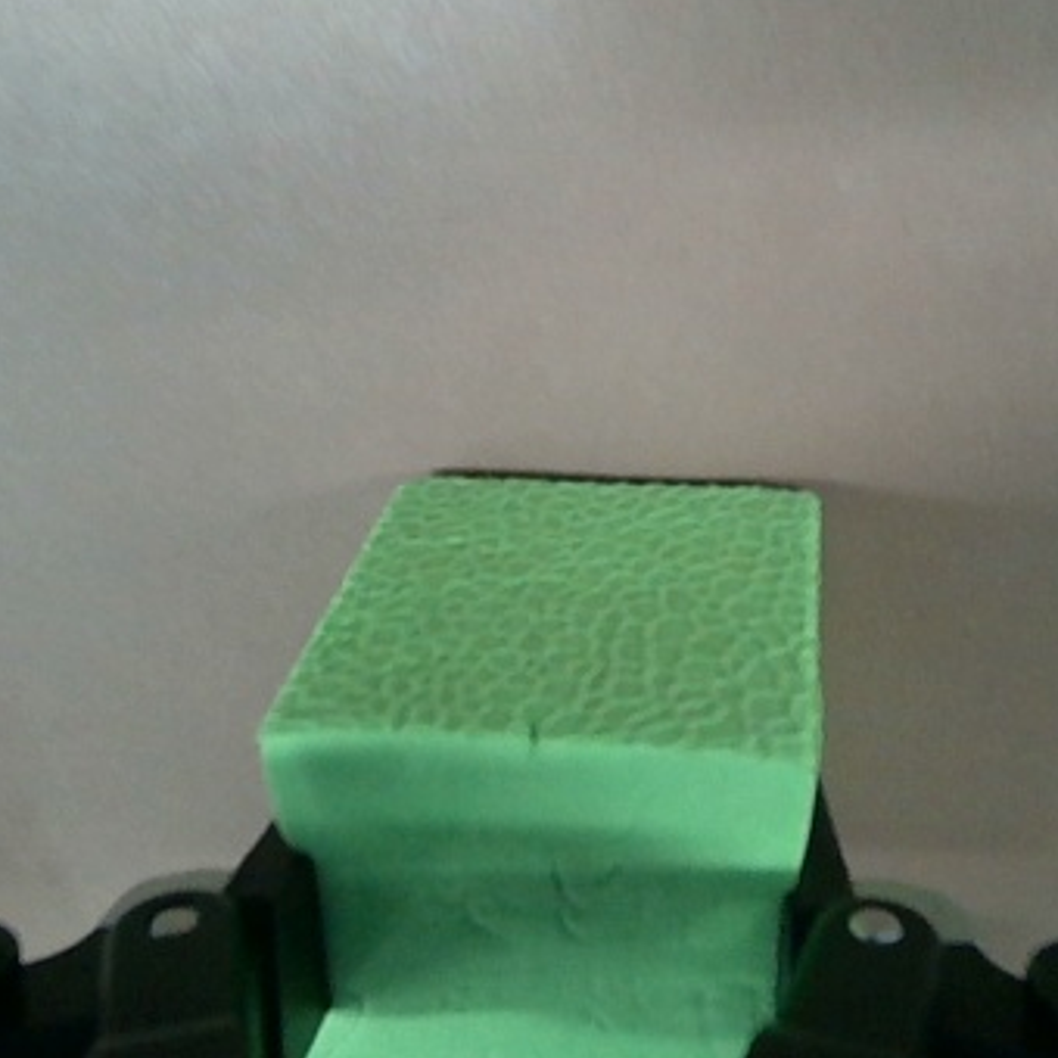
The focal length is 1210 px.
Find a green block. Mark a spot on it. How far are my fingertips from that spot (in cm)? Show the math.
Where the fingertips would meet: pixel (562, 855), depth ≈ 16.4 cm
Green block: pixel (543, 735), depth ≈ 12.0 cm
Ahead = object depth - fingertip depth = 12.0 - 16.4 = -4.4 cm
Right of the fingertips ≈ 0.1 cm
Down from the fingertips ≈ -2.9 cm
Distance = sqrt(ahead^2 + right^2 + down^2) = sqrt((-4.4)^2 + 0.1^2 + (-2.9)^2) = 5.3 cm
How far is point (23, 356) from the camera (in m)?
0.183
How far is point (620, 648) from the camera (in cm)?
13.5
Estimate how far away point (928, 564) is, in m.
0.176
